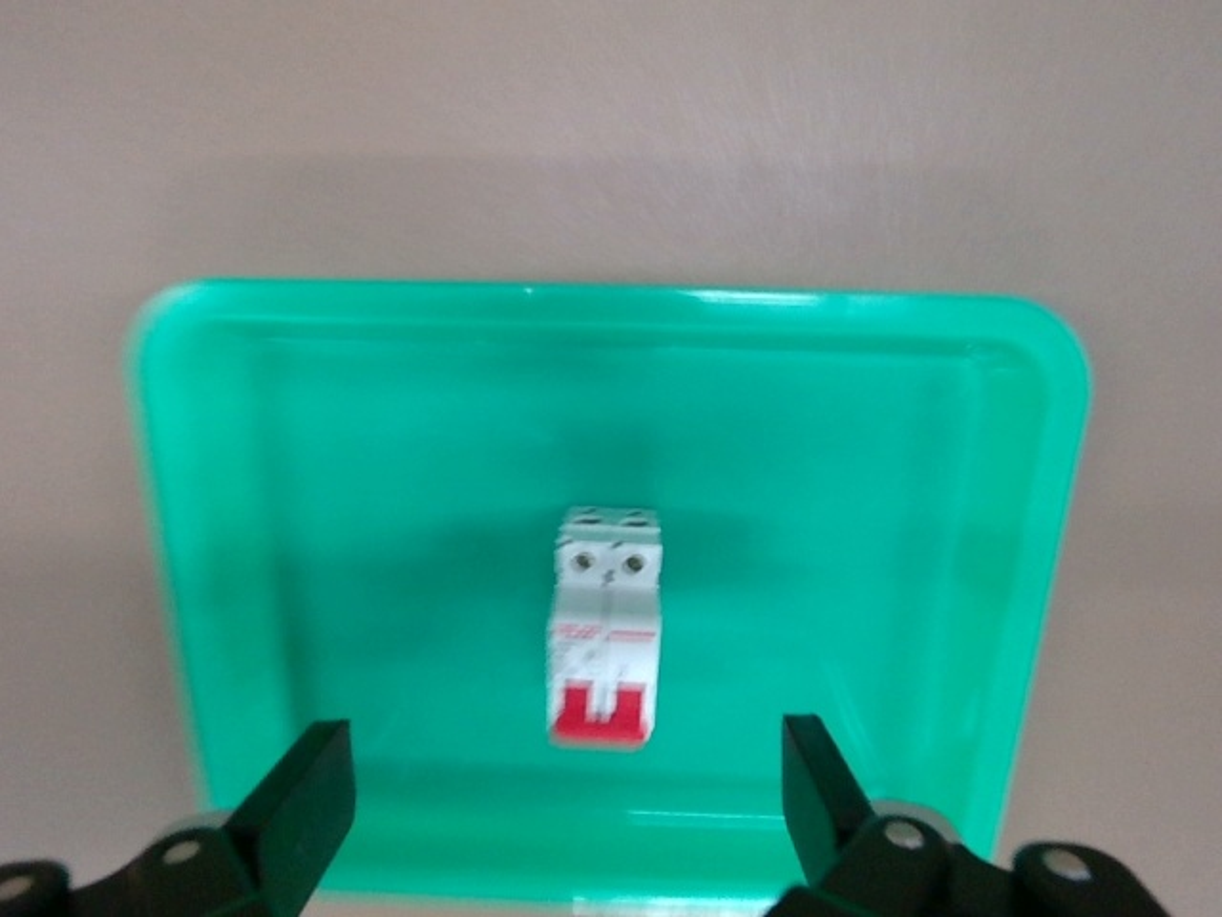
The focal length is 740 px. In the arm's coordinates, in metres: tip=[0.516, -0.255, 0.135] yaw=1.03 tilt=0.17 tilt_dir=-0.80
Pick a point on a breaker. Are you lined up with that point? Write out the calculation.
Breaker: at (606, 652)
Where the gripper would land: (594, 550)
Offset right in the image: about 0.005 m
Offset up in the image: about -0.027 m
Image right, in the arm's axes = (cos(yaw), sin(yaw)) = (cos(1.03), sin(1.03)) = (0.515, 0.857)
Image up, in the arm's axes = (-sin(yaw), cos(yaw)) = (-0.857, 0.515)
Move = offset right * image right + offset up * image up = 0.005 * (0.515, 0.857) + (-0.027) * (-0.857, 0.515) = (0.026, -0.010) m
Target = tip + move = (0.516, -0.255) + (0.026, -0.010) = (0.542, -0.265) m
Distance to move = sqrt(0.026^2 + (-0.010)^2) = 0.028 m
Lined up (within 0.02 m)? 0.028 >= 0.02, so no
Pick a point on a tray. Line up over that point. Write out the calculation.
Tray: at (898, 497)
Where the gripper would land: (594, 550)
Offset right in the image: about 0.119 m
Offset up in the image: about 0.005 m
Image right, in the arm's axes = (cos(yaw), sin(yaw)) = (cos(1.03), sin(1.03)) = (0.515, 0.857)
Image up, in the arm's axes = (-sin(yaw), cos(yaw)) = (-0.857, 0.515)
Move = offset right * image right + offset up * image up = 0.119 * (0.515, 0.857) + 0.005 * (-0.857, 0.515) = (0.057, 0.105) m
Target = tip + move = (0.516, -0.255) + (0.057, 0.105) = (0.573, -0.150) m
Distance to move = sqrt(0.057^2 + 0.105^2) = 0.119 m
Lined up before moving (within 0.02 m)? 0.119 >= 0.02, so no
